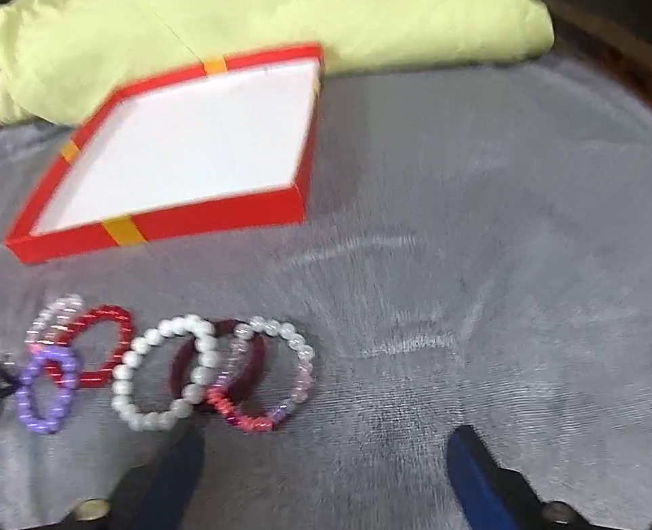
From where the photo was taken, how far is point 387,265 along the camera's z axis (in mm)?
232

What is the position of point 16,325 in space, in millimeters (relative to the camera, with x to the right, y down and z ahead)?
(-229, 37, 244)

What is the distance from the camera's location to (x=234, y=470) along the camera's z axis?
16.7 cm

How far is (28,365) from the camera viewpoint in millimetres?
208

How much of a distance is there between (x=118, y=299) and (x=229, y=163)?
0.139 metres

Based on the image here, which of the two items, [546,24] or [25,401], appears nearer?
[25,401]

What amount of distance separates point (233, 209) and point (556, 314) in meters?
0.199

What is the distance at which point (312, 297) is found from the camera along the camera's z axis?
0.732 ft

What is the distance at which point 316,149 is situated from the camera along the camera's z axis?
0.326 meters

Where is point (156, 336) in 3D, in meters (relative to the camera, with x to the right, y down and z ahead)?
(-0.092, 0.037, 0.212)

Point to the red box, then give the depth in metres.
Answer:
[179, 158], 0.340 metres

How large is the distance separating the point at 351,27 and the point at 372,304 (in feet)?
1.109

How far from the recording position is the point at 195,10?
40.7cm

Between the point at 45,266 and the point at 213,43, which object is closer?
the point at 45,266

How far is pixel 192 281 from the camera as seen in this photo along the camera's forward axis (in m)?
0.243

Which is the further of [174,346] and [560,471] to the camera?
[174,346]

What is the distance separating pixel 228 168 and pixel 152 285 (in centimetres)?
11.6

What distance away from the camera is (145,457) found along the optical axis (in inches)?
6.79
